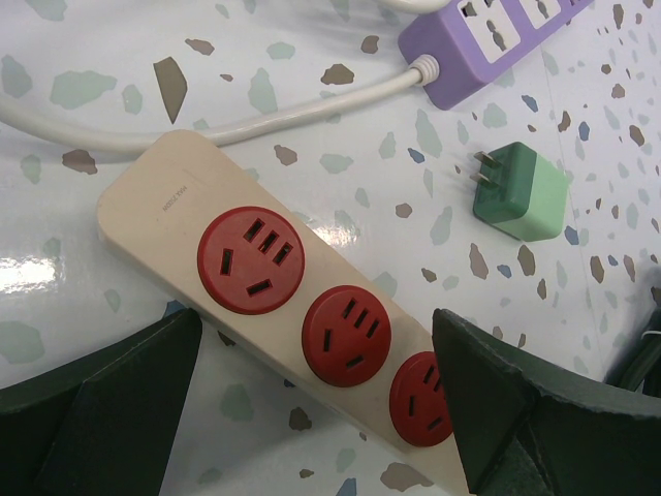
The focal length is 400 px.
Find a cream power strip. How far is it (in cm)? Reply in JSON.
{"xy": [184, 216], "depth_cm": 12.7}
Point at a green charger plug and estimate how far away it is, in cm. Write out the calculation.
Pixel: (522, 193)
Opposite edges: (515, 237), (524, 144)
Apparent size = sqrt((524 - 515)^2 + (237 - 144)^2) = 93 px
Real size: about 5.1 cm
Depth = focal length * real size / apparent size = 400 * 5.1 / 93 = 21.9 cm
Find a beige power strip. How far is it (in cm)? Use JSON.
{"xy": [157, 211], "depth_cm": 12.4}
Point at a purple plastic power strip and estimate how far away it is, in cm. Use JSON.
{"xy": [441, 35], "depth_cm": 19.5}
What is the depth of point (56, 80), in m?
0.141
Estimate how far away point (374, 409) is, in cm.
15.0
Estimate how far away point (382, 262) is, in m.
0.194
